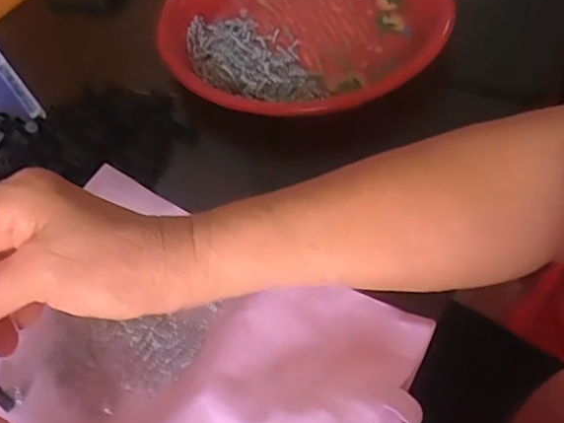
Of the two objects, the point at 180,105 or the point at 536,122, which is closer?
the point at 536,122

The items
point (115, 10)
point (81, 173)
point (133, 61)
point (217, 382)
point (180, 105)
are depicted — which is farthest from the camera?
point (115, 10)

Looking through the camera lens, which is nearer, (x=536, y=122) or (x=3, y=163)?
(x=536, y=122)

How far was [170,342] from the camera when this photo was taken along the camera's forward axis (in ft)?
1.132

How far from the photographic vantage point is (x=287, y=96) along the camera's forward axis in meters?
0.450

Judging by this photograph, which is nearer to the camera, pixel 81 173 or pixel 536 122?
pixel 536 122

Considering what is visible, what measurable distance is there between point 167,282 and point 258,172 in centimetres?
18.2

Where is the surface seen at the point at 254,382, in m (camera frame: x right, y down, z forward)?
(-0.014, 0.089, 0.312)

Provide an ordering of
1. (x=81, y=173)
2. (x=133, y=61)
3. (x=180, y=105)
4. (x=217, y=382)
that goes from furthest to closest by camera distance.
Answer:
1. (x=133, y=61)
2. (x=180, y=105)
3. (x=81, y=173)
4. (x=217, y=382)

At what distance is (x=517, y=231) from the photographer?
0.986 feet

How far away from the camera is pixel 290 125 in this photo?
42.7cm

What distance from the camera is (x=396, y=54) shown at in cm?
47.2

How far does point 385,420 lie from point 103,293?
149 millimetres

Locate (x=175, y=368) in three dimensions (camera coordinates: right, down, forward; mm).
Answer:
(-60, 88, 335)

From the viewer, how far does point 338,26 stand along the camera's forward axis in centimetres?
49.6

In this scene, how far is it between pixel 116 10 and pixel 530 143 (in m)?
0.427

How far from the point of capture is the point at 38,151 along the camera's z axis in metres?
0.416

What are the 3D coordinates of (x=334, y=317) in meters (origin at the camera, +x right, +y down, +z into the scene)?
(0.031, 0.061, 0.342)

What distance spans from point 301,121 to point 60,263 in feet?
0.717

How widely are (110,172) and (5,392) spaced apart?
14.8 centimetres

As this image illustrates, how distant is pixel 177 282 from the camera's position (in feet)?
0.921

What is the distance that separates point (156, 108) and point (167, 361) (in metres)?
0.208

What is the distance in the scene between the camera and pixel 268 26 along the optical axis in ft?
1.668
